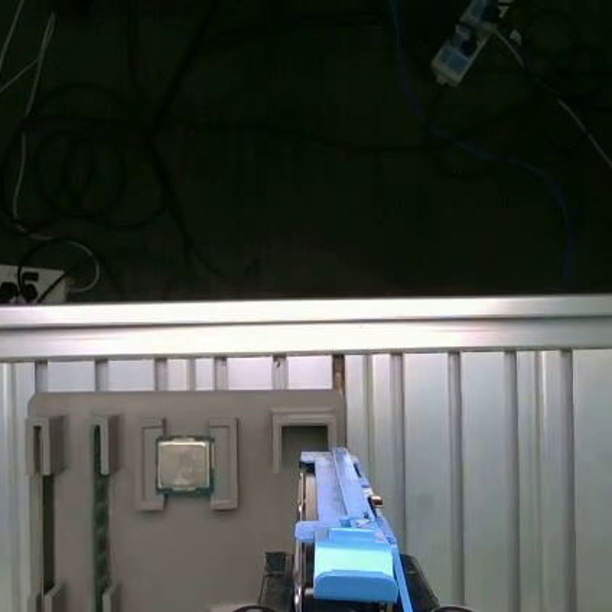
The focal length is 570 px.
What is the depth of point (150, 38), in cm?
119.5
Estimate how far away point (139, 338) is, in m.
0.380
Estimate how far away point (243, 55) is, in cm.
120.4
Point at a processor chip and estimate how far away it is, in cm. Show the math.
Location: (184, 458)
Edges: (184, 438), (184, 492)
Span in the image = 492 - 438 = 54 px
Physical span ≈ 3.5 cm
Distance from the camera = focal length · physical span / span in the image = 570 · 3.5 / 54 = 36.9 cm
